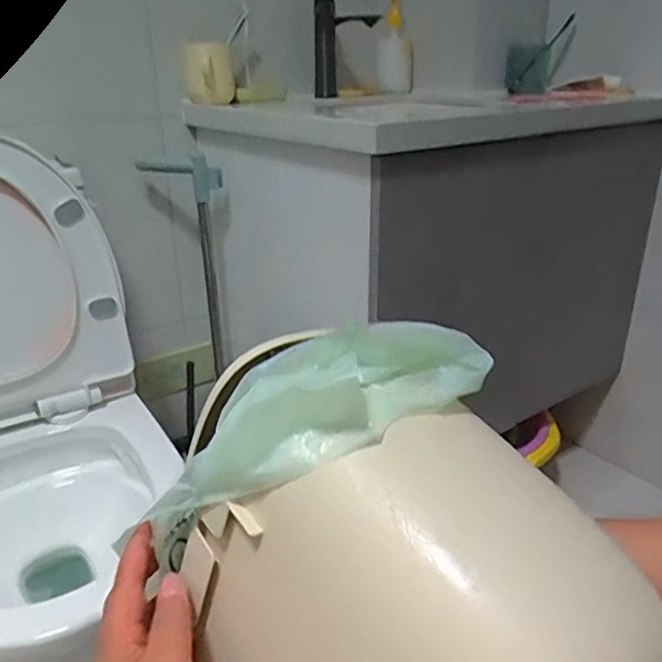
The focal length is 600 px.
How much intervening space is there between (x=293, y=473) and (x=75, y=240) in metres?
0.715

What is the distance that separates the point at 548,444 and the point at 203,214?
33.24 inches

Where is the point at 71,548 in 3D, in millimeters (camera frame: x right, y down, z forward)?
(-377, 316, 877)

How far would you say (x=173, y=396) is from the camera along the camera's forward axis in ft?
4.121

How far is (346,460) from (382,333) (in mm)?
75

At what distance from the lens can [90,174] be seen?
114.4cm

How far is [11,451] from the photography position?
0.868 meters

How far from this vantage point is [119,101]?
3.566 ft

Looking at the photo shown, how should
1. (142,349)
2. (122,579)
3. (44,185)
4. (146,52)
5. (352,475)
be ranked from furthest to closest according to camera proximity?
(142,349), (146,52), (44,185), (122,579), (352,475)

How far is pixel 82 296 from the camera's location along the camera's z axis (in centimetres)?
88.3

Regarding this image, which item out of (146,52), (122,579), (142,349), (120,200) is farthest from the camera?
(142,349)

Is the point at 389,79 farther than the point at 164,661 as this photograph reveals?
Yes

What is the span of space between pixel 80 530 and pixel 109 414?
17.3 centimetres

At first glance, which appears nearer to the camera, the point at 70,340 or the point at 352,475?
the point at 352,475

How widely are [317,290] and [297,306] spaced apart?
0.237 feet

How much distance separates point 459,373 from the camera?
321mm

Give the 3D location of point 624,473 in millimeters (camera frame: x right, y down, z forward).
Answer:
(692, 337, 1421)

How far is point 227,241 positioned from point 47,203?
1.151 ft

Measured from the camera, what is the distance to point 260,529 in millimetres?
287

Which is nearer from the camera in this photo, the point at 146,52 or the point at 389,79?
the point at 146,52

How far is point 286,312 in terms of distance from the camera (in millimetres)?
1169

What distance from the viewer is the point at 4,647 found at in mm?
568

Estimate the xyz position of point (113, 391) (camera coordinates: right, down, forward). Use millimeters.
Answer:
(-341, 95, 948)
